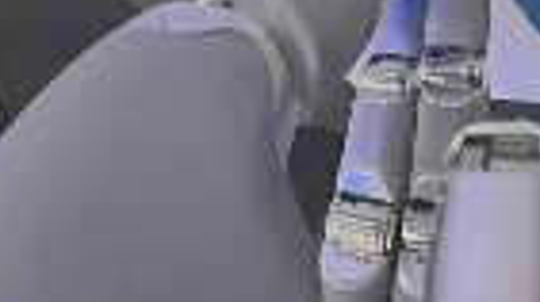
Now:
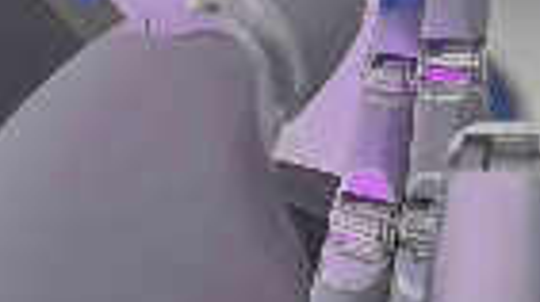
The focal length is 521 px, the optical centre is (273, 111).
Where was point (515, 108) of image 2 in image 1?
out of view
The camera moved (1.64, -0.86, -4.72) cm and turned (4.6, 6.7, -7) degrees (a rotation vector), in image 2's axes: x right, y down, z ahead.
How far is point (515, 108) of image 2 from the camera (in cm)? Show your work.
In image 1: out of view, so can't triangulate
Depth by eye ≈ 16.1 cm
